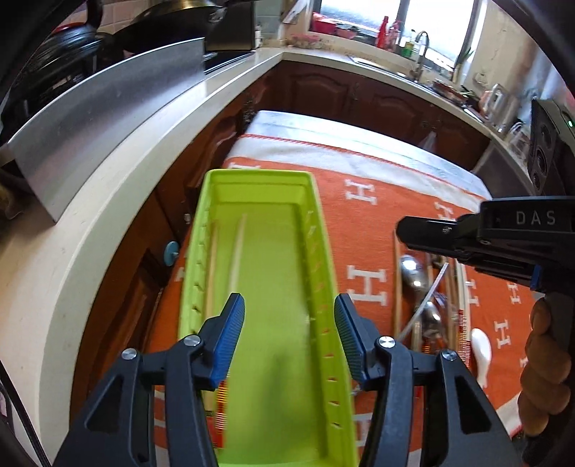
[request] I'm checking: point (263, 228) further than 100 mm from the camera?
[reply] Yes
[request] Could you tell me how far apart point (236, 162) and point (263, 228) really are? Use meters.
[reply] 0.134 m
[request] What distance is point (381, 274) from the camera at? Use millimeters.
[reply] 232 mm
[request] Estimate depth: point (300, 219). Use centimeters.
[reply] 25.3 cm
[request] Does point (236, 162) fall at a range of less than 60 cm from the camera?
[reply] Yes
